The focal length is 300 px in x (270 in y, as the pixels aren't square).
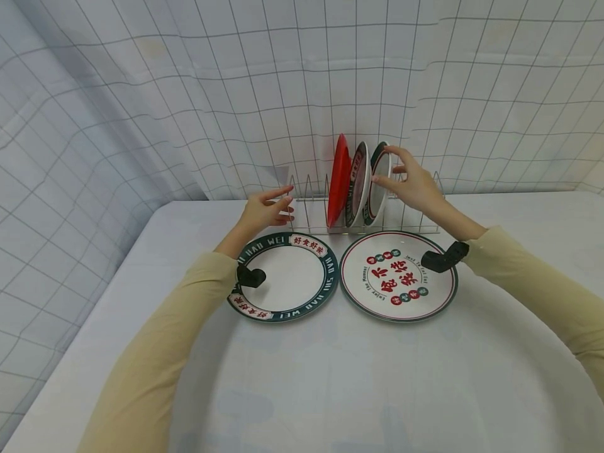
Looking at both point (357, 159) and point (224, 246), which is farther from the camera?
point (357, 159)

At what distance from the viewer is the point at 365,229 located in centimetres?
59.3

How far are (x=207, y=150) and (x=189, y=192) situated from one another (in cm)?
15.2

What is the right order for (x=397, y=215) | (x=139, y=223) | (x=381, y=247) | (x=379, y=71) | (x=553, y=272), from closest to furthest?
(x=553, y=272) < (x=379, y=71) < (x=381, y=247) < (x=397, y=215) < (x=139, y=223)

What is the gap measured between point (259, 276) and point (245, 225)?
3.60 inches

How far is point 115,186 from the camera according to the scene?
2.105 feet

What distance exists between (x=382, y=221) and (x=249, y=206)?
255 mm

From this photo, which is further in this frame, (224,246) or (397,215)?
(397,215)

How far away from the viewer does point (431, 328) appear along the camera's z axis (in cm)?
44.8

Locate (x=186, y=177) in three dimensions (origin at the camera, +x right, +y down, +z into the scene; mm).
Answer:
(-254, -120, 699)

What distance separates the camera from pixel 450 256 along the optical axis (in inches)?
15.06

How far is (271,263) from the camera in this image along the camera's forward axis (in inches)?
22.57

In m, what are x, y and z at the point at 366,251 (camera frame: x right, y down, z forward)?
(0.123, 0.052, 0.559)

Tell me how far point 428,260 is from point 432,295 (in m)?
0.115

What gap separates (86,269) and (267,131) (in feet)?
1.346

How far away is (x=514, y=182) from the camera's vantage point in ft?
2.049

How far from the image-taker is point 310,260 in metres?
0.556

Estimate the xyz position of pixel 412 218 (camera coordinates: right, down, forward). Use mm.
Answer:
(222, -18, 586)

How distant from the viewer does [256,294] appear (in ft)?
1.726

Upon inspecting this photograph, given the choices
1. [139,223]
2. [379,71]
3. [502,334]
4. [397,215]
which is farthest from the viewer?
[139,223]

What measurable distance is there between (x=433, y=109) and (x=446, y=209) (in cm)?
27.1

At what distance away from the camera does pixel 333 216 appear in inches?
21.86
